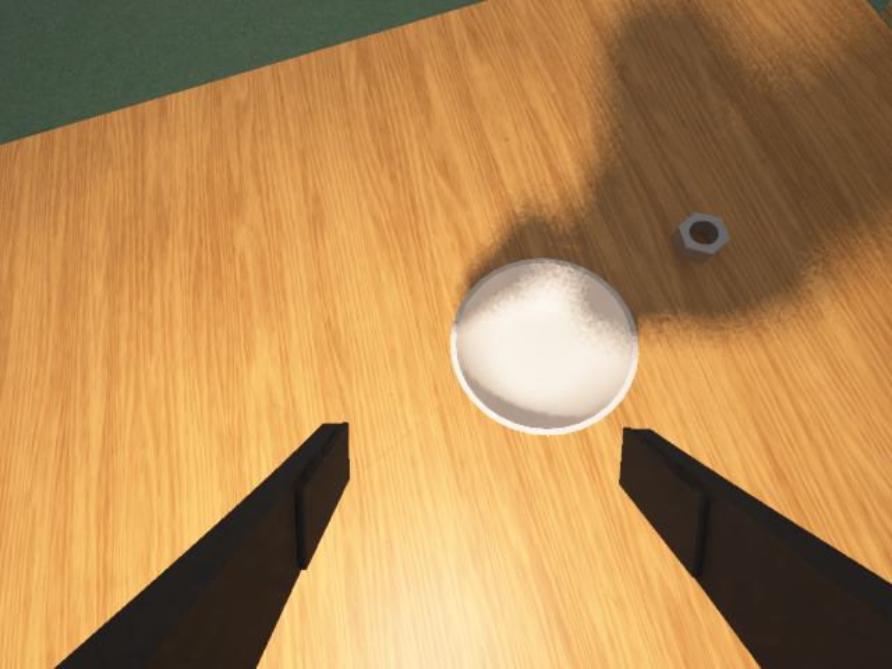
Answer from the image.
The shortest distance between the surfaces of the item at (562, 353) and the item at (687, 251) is 2.4 inches.
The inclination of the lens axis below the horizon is 71 deg.
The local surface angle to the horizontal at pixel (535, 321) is 0 deg.
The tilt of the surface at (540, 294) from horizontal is 45 deg.
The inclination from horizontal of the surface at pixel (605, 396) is 61 deg.
